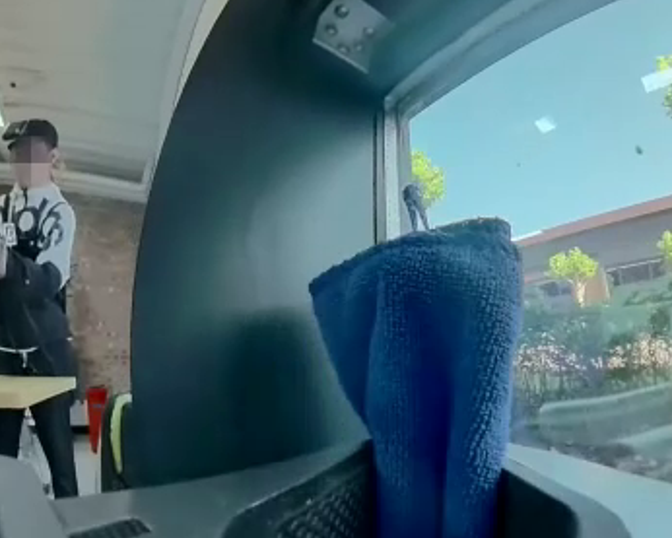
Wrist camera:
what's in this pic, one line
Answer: A wrist camera view of a blue cloth near a window, with a person standing in the room at left.
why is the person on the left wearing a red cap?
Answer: The cap is black, not red.
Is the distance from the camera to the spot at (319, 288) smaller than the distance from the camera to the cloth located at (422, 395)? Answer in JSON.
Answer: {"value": false}
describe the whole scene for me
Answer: A blue textured cloth hangs upright in front of the camera, held between dark gripper parts at the bottom. Behind it are a dark panel and a big window looking out on plants and a building under a blue sky. On the left, a person in a black cap stands near a brick wall.
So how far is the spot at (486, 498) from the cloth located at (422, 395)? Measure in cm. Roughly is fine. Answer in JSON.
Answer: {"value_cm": 3}
